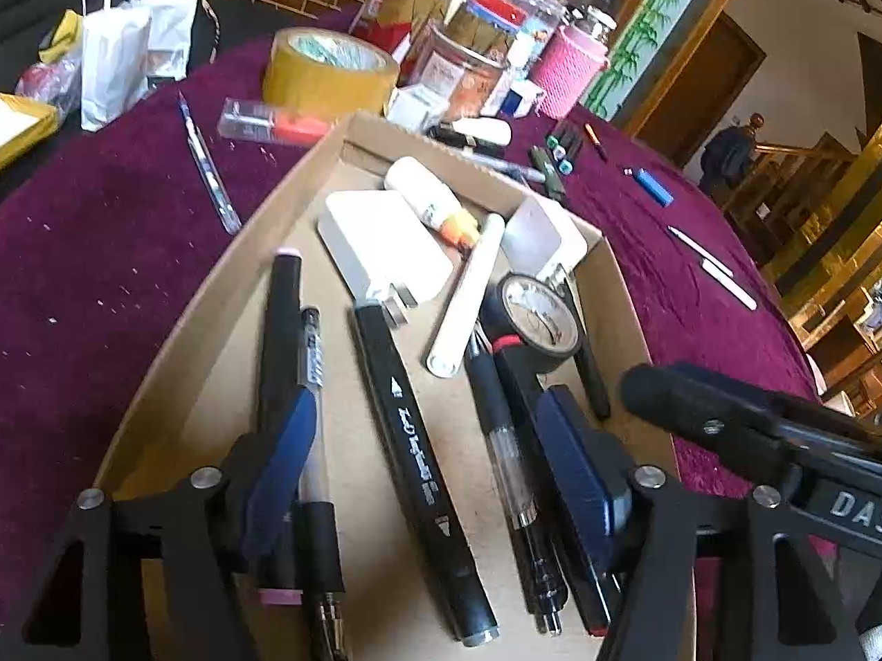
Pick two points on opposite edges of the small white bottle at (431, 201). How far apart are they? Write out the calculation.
Physical size ≈ 7.3 cm
Edge pixels: (392, 164), (476, 243)
Apparent size = √((476 − 392)² + (243 − 164)²) = 115 px
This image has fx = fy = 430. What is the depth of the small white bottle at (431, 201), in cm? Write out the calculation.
Depth = focal length × physical size / apparent size = 430 × 7.3 / 115 = 27.3 cm
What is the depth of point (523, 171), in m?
0.395
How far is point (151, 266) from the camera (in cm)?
16.8
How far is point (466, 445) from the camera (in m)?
0.172
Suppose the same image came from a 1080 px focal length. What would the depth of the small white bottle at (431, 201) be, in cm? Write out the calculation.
Depth = focal length × physical size / apparent size = 1080 × 7.3 / 115 = 68.6 cm
